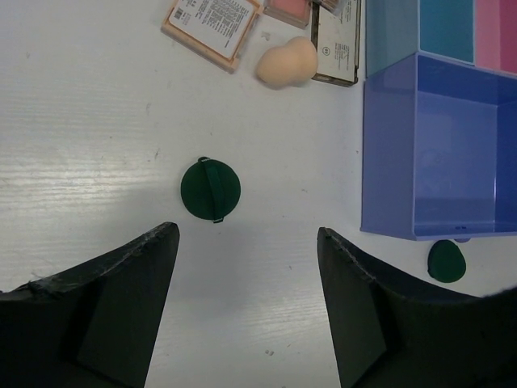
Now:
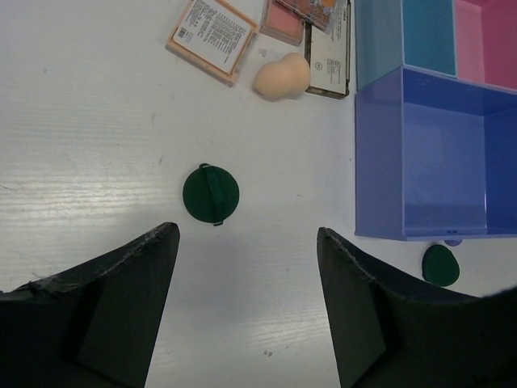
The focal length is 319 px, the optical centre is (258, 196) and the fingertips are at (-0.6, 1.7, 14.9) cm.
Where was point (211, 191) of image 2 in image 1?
[211, 187]
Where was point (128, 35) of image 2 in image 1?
[119, 16]
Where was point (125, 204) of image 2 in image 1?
[119, 201]
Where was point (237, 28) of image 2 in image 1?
[238, 9]
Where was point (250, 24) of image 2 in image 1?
[252, 4]
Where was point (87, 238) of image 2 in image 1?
[79, 236]
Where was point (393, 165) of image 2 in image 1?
[404, 159]
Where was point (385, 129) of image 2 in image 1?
[397, 120]
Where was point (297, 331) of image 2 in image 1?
[299, 330]
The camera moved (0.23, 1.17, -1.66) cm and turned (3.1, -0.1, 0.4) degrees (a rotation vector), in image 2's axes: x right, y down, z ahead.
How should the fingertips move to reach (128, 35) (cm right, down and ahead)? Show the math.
Same point in image 1: (119, 16)
Lens distortion: small
Without the rotation = (119, 16) rotated by (-3.1, 0.1, -0.4) degrees = (122, 39)
Disparity in x = 122 - 128 = -6 px, too small to triangulate
Estimated depth ≈ 28.0 cm
Right of the camera ≈ -11.6 cm
Down from the camera ≈ -14.4 cm
From the fingertips = (right, down, depth) - fingertips = (-11.6, -14.4, 28.0) - (-0.6, 1.7, 14.9) = (-11.0, -16.1, 13.1) cm
Would closing now pinch that exact spot? no
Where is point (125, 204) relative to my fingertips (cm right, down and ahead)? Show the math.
Same point in image 1: (119, 201)
Lens distortion: small
Without the rotation = (119, 201) rotated by (-3.1, 0.1, -0.4) degrees = (119, 219)
Disparity in y = 219 - 204 = 15 px
Pixels from centre = 219 - 196 = 23 px
Depth = (focal length * move down - pixels from centre * move ahead) / disparity = (319 * 1.17 - 23 * (-1.66)) / 15 = (373.23 - (-38.18)) / 15 = 411.41 / 15 = 27.4 cm
Right of the camera = (x - centre x) * depth / focal length = (125 - 258) * 27.4 / 319 = -11.4 cm
Down from the camera = (y - centre y) * depth / focal length = (204 - 196) * 27.4 / 319 = 0.7 cm
From the fingertips = (right, down, depth) - fingertips = (-11.4, 0.7, 27.4) - (-0.6, 1.7, 14.9) = (-10.8, -1.0, 12.5) cm
Would closing now pinch that exact spot? no
